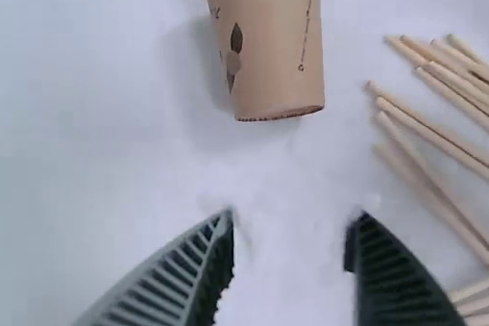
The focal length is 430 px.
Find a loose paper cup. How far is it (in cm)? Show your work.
Position in the image: (266, 26)
Endpoints: (216, 31), (321, 29)
Size in the image = √((321 − 216)² + (31 − 29)²) = 105 px
Actual size ≈ 5.6 cm
Depth = focal length × actual size ÷ size in the image = 430 × 5.6 ÷ 105 = 22.9 cm
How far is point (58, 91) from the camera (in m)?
0.289
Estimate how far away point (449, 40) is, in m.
0.264
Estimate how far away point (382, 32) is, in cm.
27.1
